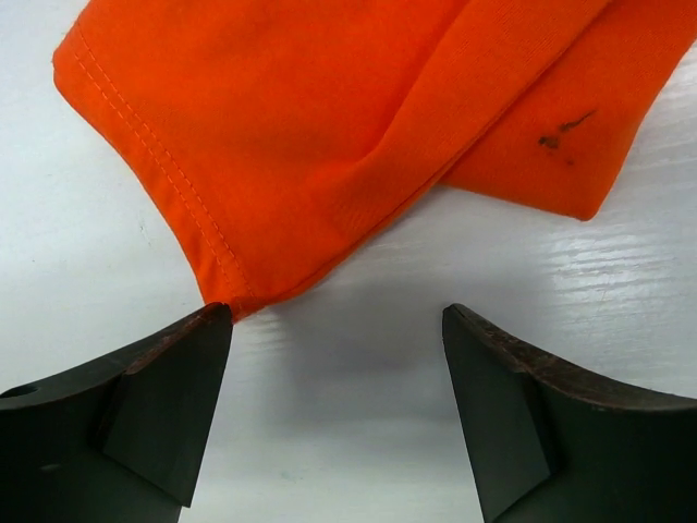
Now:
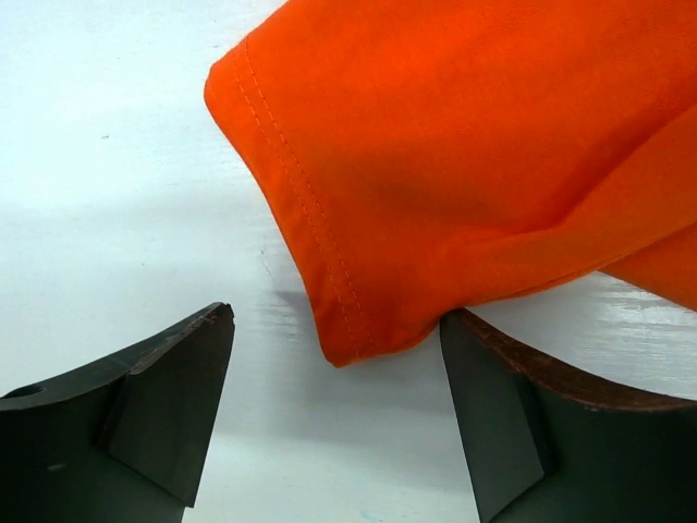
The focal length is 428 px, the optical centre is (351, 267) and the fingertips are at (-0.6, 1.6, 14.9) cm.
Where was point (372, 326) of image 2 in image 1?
[251, 280]
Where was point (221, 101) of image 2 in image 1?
[68, 81]
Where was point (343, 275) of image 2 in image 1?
[217, 236]
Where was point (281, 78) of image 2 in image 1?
[113, 50]
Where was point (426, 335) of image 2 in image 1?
[312, 282]
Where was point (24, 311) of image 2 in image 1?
out of view
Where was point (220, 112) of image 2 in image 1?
[70, 92]
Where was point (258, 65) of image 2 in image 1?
[91, 41]
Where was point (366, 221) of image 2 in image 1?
[227, 179]
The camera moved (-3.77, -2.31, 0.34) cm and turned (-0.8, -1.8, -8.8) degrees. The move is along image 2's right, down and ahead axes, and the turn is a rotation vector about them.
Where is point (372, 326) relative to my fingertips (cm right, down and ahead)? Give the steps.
Same point in image 1: (251, 280)
Lens distortion: small
Corrected for the turn = (251, 280) rotated by (0.8, 1.8, 8.8) degrees = (265, 260)
Disparity in x = 265 - 372 = -107 px
Pixels from centre = 265 - 351 = -86 px
Depth = (focal length * move right - pixels from centre * move ahead) / disparity = (428 * (-3.77) - (-86) * 0.34) / (-107) = (-1613.56 - (-29.24)) / (-107) = -1584.32 / (-107) = 14.8 cm
Right of the camera = (x - centre x) * depth / focal length = (372 - 351) * 14.8 / 428 = 0.7 cm
Down from the camera = (y - centre y) * depth / focal length = (326 - 267) * 14.8 / 428 = 2.0 cm
Offset = (right, down, depth) - fingertips = (0.7, 2.0, 14.8) - (-0.6, 1.6, 14.9) = (1.3, 0.4, -0.1) cm
Would the fingertips close on that exact spot? yes
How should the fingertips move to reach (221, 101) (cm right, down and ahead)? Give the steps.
Same point in image 1: (68, 81)
Lens distortion: small
Corrected for the turn = (68, 81) rotated by (0.8, 1.8, 8.8) degrees = (117, 38)
Disparity in x = 117 - 221 = -104 px
Pixels from centre = 117 - 351 = -234 px
Depth = (focal length * move right - pixels from centre * move ahead) / disparity = (428 * (-3.77) - (-234) * 0.34) / (-104) = (-1613.56 - (-79.56)) / (-104) = -1534 / (-104) = 14.8 cm
Right of the camera = (x - centre x) * depth / focal length = (221 - 351) * 14.8 / 428 = -4.5 cm
Down from the camera = (y - centre y) * depth / focal length = (101 - 267) * 14.8 / 428 = -5.7 cm
Offset = (right, down, depth) - fingertips = (-4.5, -5.7, 14.8) - (-0.6, 1.6, 14.9) = (-3.9, -7.3, -0.1) cm
Would the fingertips close on that exact spot? no
